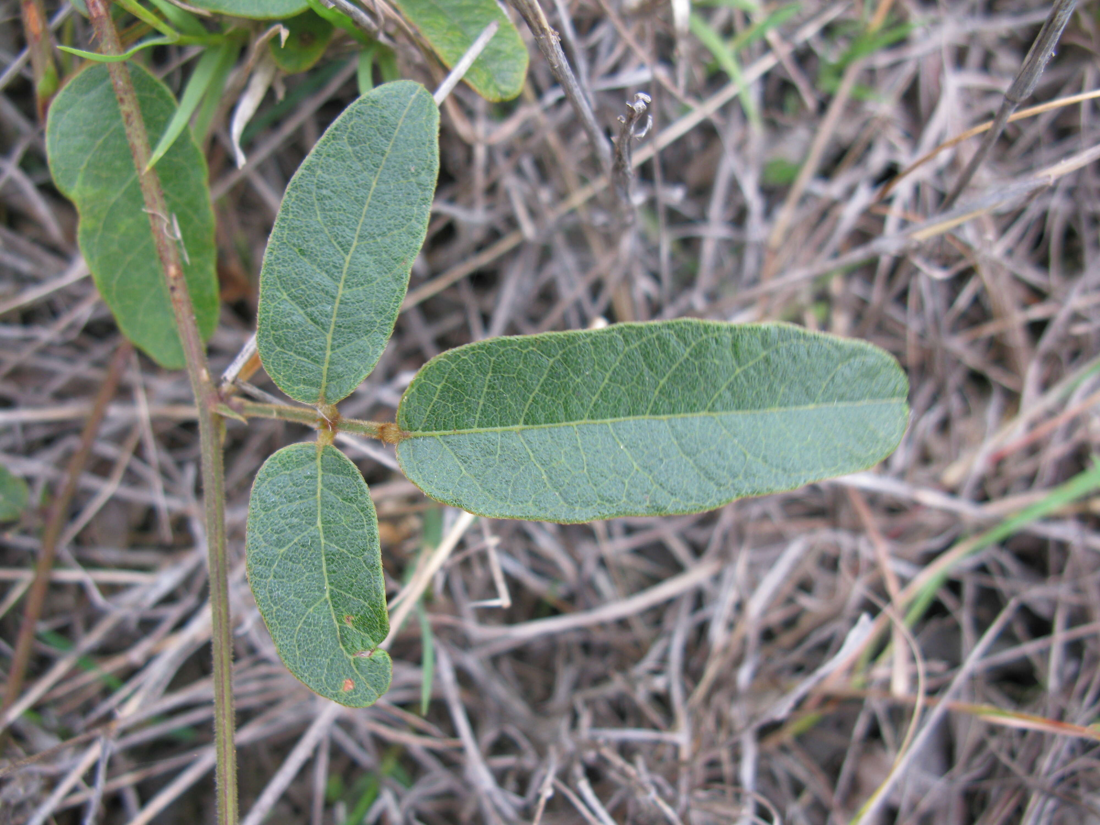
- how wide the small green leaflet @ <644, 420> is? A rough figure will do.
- 2 centimetres
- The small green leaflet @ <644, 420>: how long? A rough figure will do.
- 6 centimetres
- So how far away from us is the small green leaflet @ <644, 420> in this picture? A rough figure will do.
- 9 centimetres
